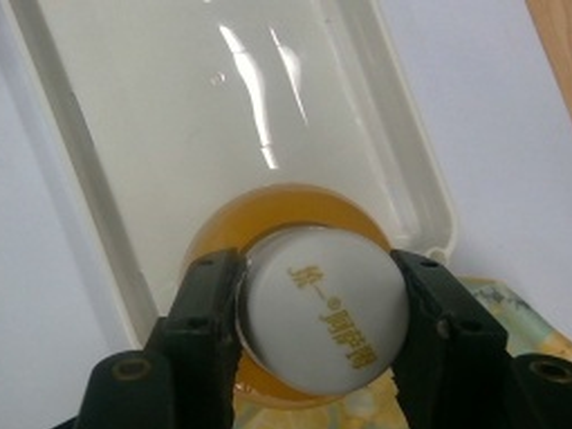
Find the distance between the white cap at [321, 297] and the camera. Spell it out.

nine centimetres

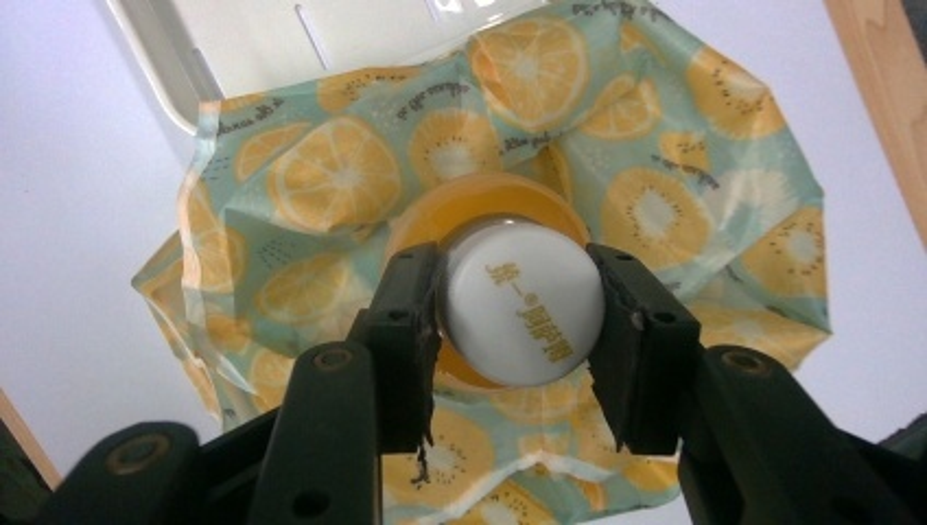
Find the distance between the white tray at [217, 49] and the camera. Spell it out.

twenty-four centimetres

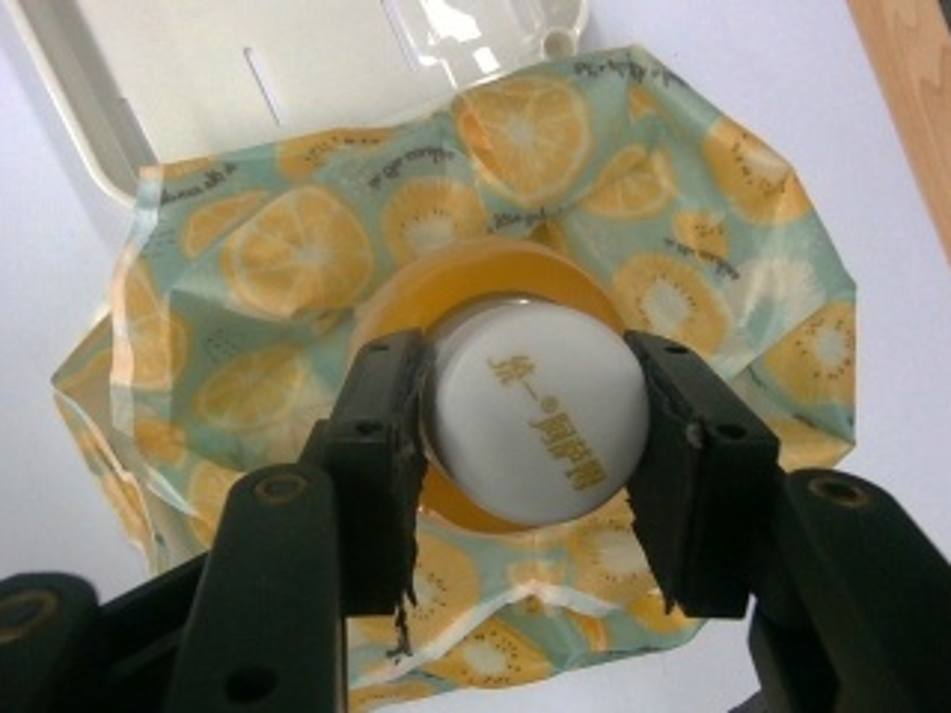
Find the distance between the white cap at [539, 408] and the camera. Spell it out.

nine centimetres

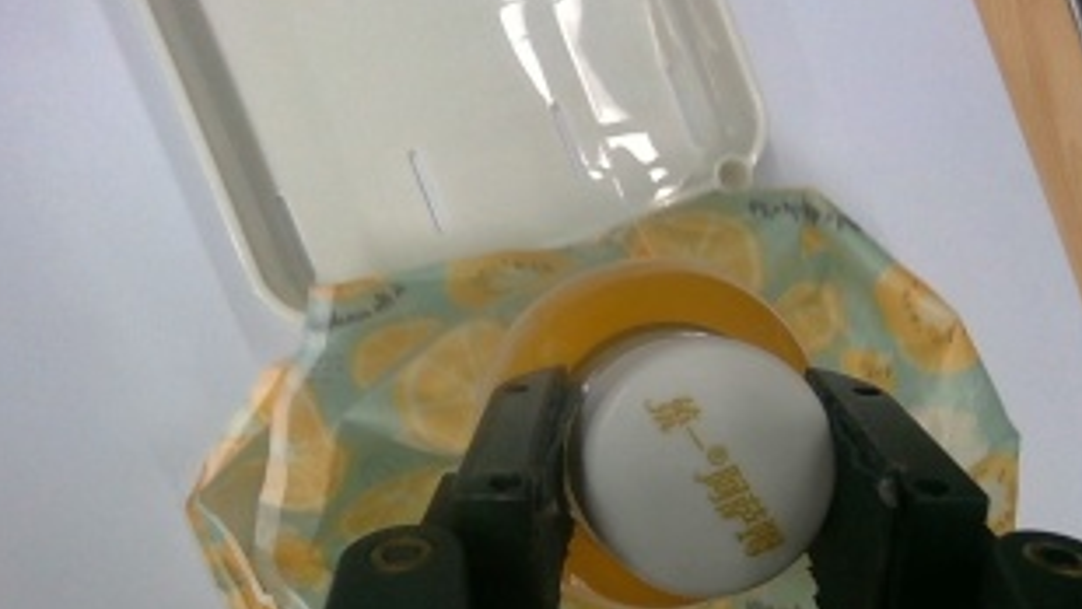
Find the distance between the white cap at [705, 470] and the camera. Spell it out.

nine centimetres

